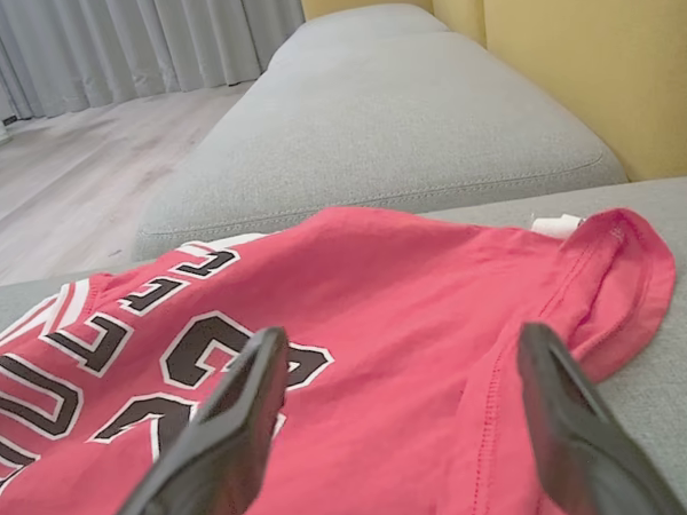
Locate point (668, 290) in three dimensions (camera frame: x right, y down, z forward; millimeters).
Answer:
(160, 16, 264)

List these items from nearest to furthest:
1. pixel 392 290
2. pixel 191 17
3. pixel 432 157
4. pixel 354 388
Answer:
pixel 354 388 < pixel 392 290 < pixel 432 157 < pixel 191 17

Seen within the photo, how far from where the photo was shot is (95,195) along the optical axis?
2006mm

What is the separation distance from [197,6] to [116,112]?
781mm

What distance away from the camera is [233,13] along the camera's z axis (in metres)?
3.47

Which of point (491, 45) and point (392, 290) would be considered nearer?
point (392, 290)

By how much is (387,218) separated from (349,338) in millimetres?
87

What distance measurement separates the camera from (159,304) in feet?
0.88

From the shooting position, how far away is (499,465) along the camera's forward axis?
0.17m

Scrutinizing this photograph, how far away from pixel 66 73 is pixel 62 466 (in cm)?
398.7

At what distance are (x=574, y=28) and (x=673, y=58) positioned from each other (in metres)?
0.28

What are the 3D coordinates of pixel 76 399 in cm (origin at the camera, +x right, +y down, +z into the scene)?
(-11.7, 6.3, 25.5)

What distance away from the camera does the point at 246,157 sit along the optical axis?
0.69 meters

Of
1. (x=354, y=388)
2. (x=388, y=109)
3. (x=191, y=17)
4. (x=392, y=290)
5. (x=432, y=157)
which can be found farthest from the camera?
(x=191, y=17)

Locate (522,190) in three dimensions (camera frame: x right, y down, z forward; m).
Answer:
(0.182, -0.068, 0.564)

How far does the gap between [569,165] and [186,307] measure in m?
0.45

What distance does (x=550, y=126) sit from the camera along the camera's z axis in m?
0.64

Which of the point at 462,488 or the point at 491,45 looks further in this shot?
the point at 491,45

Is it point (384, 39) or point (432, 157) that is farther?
point (384, 39)

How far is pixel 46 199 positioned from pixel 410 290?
6.765 feet

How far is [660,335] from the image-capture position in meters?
0.24

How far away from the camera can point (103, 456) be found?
0.22m

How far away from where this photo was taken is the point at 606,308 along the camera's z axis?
0.811ft
